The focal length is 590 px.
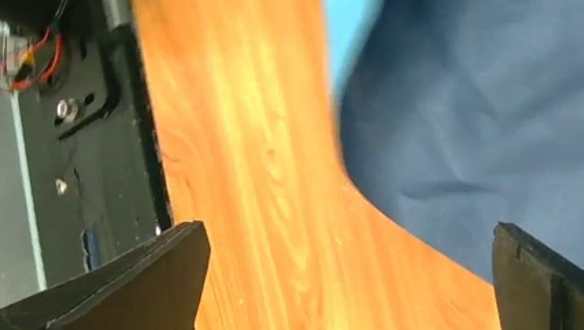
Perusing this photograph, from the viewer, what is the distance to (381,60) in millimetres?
263

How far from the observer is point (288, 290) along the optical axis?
29.2 cm

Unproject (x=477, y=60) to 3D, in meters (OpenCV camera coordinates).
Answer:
(0.076, -0.043, 0.234)

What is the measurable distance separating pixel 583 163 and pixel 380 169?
0.288 ft

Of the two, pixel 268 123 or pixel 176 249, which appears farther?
pixel 268 123

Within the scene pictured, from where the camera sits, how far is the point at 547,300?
0.317ft

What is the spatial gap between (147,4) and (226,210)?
0.14 meters

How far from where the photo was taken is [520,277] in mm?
115

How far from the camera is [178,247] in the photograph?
131 mm

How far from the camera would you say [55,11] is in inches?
15.84

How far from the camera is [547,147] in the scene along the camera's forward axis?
0.701ft

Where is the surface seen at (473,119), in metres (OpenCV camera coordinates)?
(0.075, -0.019, 0.234)

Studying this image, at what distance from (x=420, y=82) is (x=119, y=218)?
0.21m

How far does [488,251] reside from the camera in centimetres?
22.7

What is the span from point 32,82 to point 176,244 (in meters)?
0.35

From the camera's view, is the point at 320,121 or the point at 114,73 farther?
the point at 114,73

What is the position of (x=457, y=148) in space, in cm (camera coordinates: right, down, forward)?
(6.9, -0.7, 23.8)

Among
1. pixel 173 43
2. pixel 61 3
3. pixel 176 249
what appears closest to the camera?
pixel 176 249

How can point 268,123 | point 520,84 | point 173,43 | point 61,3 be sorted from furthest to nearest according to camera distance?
1. point 61,3
2. point 173,43
3. point 268,123
4. point 520,84

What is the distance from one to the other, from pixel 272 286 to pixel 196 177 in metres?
0.08

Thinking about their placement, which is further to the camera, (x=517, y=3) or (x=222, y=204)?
(x=222, y=204)

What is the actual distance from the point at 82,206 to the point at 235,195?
0.13 metres

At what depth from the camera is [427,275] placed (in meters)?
0.24
